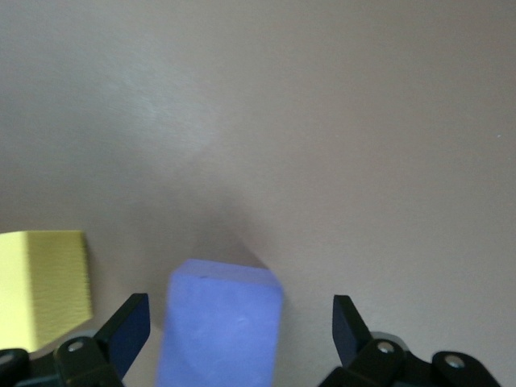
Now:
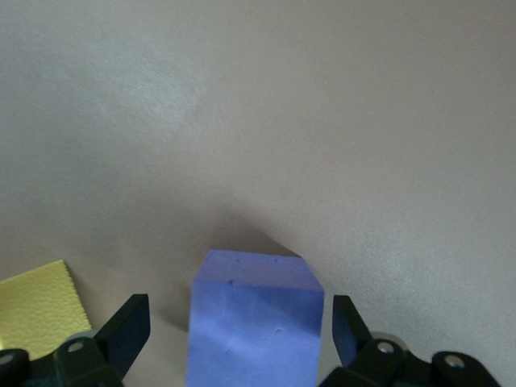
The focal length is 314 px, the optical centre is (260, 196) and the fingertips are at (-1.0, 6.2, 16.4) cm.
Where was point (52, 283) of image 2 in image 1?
[68, 248]
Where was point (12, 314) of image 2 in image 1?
[31, 263]
